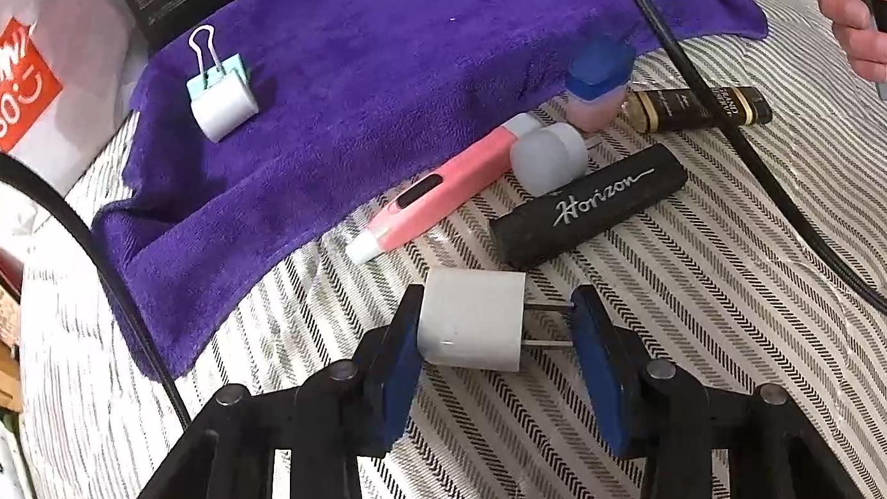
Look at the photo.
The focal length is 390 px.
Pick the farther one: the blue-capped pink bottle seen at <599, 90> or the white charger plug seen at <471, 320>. the blue-capped pink bottle
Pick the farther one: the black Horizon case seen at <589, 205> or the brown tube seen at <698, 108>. the brown tube
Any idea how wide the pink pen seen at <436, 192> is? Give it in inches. approx. 0.6 inches
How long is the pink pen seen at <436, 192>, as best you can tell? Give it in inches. approx. 3.4 inches
